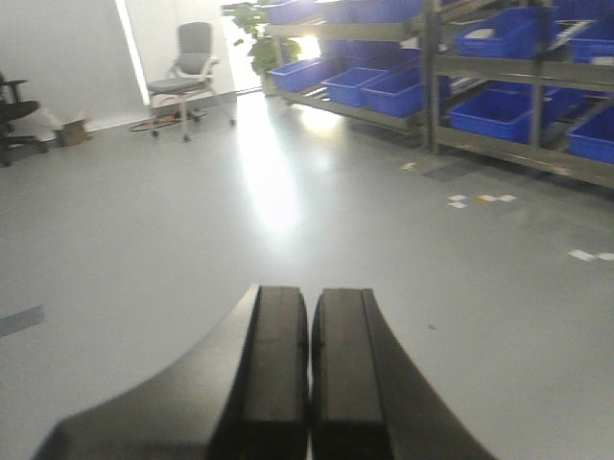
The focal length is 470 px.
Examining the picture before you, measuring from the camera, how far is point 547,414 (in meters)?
1.164

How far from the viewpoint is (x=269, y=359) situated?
0.297ft

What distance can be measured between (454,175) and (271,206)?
0.991 m

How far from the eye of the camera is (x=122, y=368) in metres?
1.507

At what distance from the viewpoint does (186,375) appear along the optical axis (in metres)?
0.081

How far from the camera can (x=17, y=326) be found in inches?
70.42

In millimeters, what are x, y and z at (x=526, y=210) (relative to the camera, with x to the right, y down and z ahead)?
(1009, 9, 2102)

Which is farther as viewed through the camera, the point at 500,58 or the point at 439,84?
the point at 439,84

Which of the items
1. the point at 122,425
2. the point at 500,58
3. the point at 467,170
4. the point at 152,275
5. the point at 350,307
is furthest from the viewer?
the point at 467,170

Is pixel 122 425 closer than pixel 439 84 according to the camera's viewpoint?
Yes

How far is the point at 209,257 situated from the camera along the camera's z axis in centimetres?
208.6

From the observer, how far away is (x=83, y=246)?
2.340 metres

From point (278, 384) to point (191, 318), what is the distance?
1.690 m

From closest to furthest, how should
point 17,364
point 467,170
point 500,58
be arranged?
point 17,364
point 500,58
point 467,170

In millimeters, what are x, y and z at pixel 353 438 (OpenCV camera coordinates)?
(9, 35, 72)

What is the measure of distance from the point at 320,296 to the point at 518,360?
1426mm

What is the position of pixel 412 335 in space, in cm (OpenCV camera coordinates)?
(35.7, 39.7, 147.4)

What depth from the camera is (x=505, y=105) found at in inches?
103.76

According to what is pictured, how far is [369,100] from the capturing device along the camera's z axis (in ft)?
10.250

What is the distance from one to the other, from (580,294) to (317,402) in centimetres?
175.0

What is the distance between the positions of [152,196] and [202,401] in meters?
2.919

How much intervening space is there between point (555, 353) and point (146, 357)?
1.229 meters

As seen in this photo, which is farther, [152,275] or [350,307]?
[152,275]
